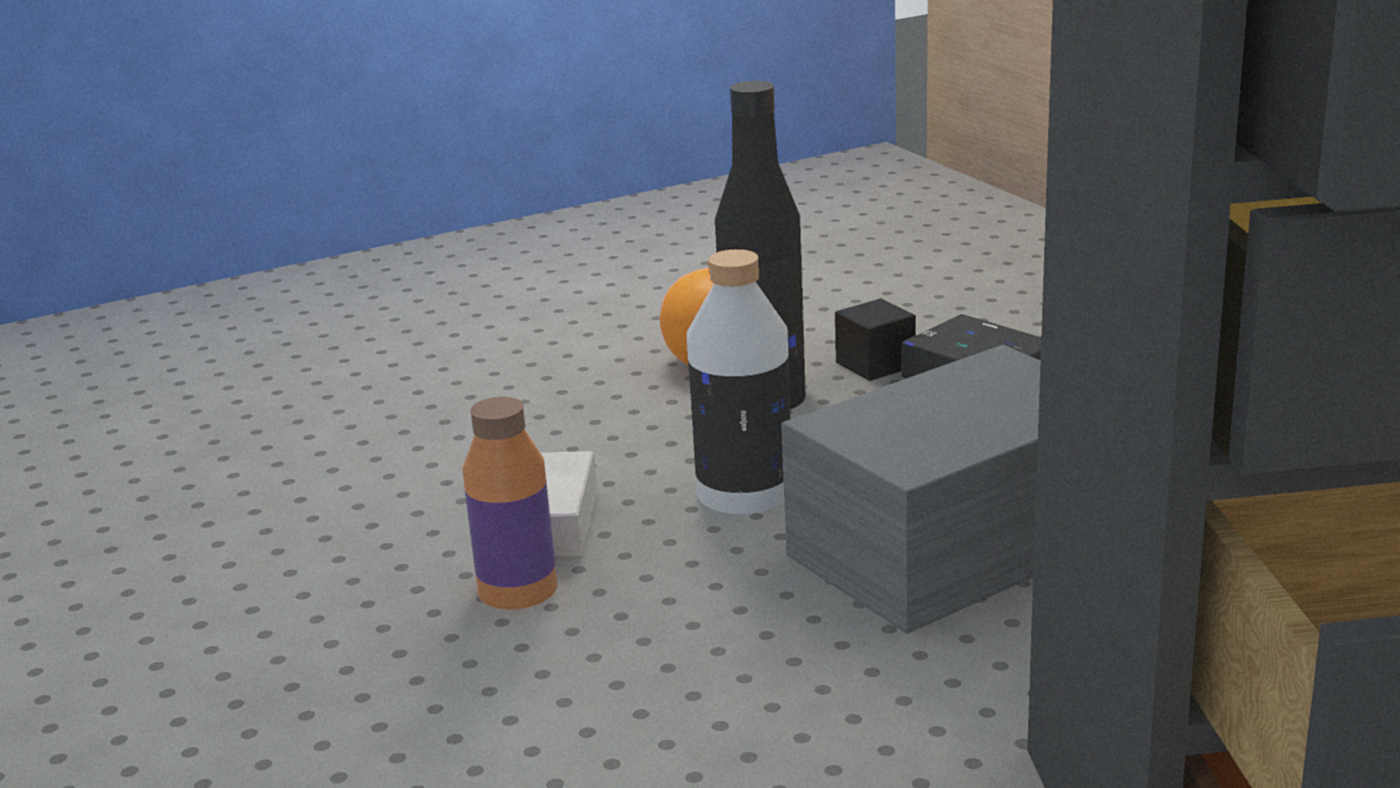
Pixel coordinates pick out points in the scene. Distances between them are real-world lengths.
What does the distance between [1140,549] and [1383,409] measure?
0.338 feet

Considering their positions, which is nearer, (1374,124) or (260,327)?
(1374,124)

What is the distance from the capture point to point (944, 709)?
2.845ft

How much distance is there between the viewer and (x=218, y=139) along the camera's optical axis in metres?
1.47

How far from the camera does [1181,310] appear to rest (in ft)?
1.86

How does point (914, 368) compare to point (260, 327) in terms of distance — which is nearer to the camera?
point (914, 368)

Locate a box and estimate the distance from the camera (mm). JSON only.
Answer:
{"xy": [919, 488], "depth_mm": 899}

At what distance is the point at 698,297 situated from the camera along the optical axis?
48.64 inches

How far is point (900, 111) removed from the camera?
520.0cm

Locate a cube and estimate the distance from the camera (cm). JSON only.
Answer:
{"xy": [872, 338], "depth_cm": 122.8}

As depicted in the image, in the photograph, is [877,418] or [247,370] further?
[247,370]

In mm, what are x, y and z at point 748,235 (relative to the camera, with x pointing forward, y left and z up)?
(1144, -33, 108)

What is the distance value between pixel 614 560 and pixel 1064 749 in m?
0.34

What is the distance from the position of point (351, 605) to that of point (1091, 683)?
1.531 feet

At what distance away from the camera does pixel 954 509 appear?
920mm

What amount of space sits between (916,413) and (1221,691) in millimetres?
375

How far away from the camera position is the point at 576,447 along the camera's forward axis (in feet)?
3.83

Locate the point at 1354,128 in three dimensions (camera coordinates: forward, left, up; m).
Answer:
(0.483, -0.189, 0.077)

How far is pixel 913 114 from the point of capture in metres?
5.16
